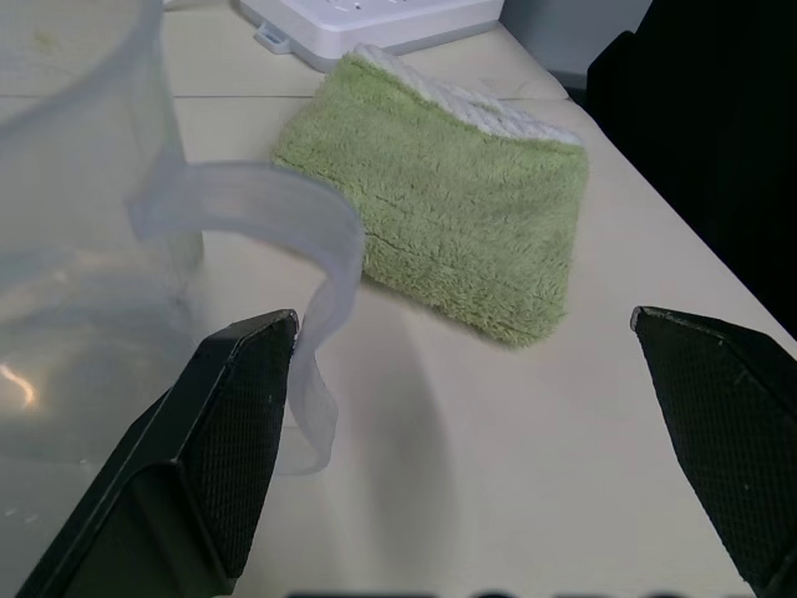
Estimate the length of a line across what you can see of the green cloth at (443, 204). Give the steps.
True span ≈ 13.0 cm
Edges: (280, 138), (570, 256)
Span in the image = √((570 − 280)² + (256 − 138)²) = 313 px
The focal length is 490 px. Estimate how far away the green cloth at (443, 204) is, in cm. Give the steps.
Depth = focal length × true span ÷ span in the image = 490 × 13.0 ÷ 313 = 20.4 cm
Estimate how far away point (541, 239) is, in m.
0.212
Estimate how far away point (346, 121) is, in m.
0.205
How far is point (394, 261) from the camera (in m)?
0.176
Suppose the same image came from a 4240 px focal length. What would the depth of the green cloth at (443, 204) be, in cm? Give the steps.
Depth = focal length × true span ÷ span in the image = 4240 × 13.0 ÷ 313 = 176.1 cm
